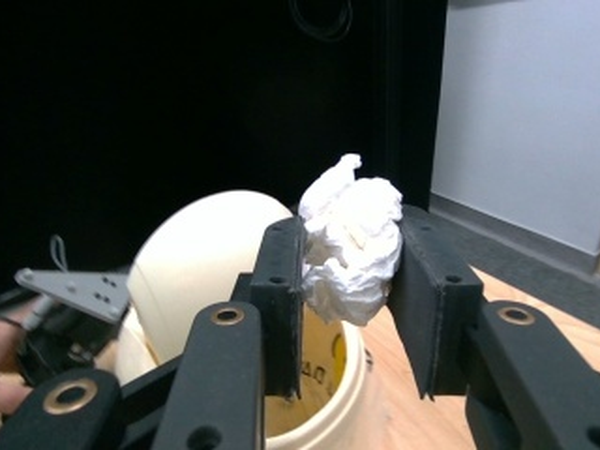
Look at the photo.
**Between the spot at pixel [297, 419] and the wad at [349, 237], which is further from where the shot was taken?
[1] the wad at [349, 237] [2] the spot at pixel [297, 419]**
[2] the spot at pixel [297, 419]

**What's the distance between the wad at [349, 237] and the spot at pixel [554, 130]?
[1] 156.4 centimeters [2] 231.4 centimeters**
[1] 156.4 centimeters

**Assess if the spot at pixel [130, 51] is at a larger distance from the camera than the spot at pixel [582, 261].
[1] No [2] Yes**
[1] No

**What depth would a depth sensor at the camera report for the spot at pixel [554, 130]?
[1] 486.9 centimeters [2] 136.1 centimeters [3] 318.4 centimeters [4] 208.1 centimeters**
[2] 136.1 centimeters

